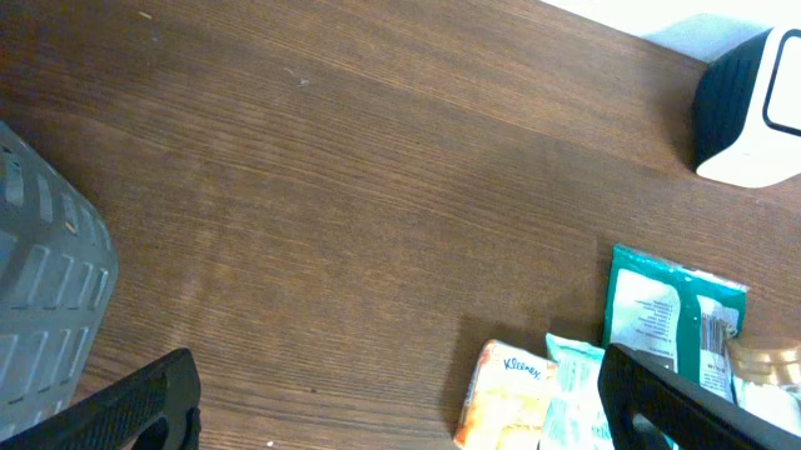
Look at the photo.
Question: Left/right offset of the barcode at (714,325) with respect to the end effector? Measure in millimeters. Use a full sentence.
Answer: In the left-right direction, the barcode at (714,325) is displaced from the claw by 268 mm to the right.

Question: my fingertips and the grey basket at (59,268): how far apart? Measure in millimeters. Reply in plain English.
Answer: Straight-line range from the fingertips to the grey basket: 185 mm.

Question: Depth reading at the barcode at (714,325)? Measure in millimeters. Use a full sentence.
Answer: The photo places the barcode at (714,325) at a depth of 345 mm.

